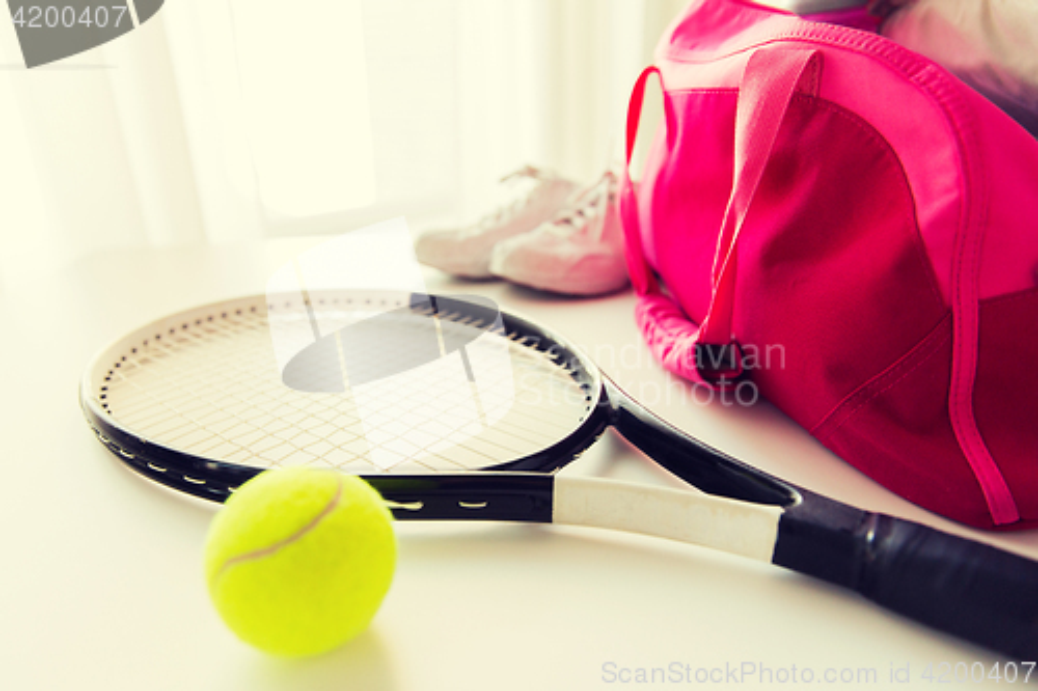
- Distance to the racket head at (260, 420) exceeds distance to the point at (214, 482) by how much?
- 8.2 cm.
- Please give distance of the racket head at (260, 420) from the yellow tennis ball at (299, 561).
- 17.4 cm.
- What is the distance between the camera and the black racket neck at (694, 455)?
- 39.1 cm.
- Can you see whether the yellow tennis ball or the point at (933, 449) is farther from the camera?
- The point at (933, 449).
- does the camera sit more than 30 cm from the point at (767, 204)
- Yes.
